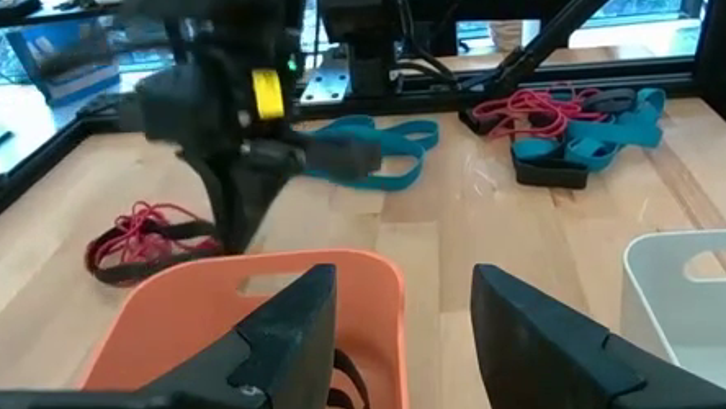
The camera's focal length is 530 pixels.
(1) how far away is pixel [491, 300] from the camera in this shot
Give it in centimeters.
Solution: The depth is 9.2 centimeters.
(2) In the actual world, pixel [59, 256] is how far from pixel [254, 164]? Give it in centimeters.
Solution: I'd say 23.7 centimeters.
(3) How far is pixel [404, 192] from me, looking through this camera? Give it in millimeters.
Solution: Looks like 470 millimeters.
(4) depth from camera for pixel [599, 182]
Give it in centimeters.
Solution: Looks like 44.8 centimeters.
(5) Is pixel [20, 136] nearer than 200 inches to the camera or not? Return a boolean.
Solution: true
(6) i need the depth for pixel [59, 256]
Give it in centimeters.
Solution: It's roughly 44.8 centimeters from the lens.
